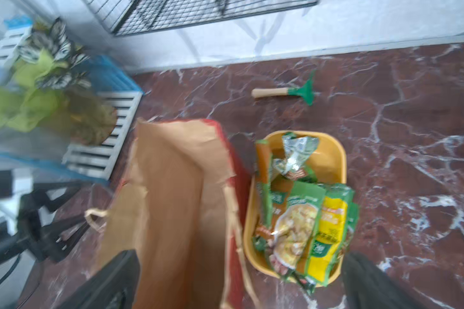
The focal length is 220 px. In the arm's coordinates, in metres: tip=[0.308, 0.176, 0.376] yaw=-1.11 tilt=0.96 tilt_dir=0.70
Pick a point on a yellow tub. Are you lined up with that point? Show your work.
Yellow tub: pixel (327, 160)
Spot straight below the gripper: (296, 253)
Offset right in the picture ≈ 0.074 m
Offset up in the picture ≈ 0.163 m
Picture right, in the arm's axes = (cos(yaw), sin(yaw)) = (cos(-1.11), sin(-1.11)) = (0.445, -0.896)
Picture up, in the arm's axes = (-sin(yaw), cos(yaw)) = (0.896, 0.445)
Move = offset right × picture right + offset up × picture up = 0.074 × (0.445, -0.896) + 0.163 × (0.896, 0.445) = (0.179, 0.006) m
New position = tip + move = (0.308, 0.176) + (0.179, 0.006) = (0.487, 0.182) m
Distance to move = √(0.179² + 0.006²) = 0.179 m
Lined up (within 0.02 m)? 0.179 ≥ 0.02, so no
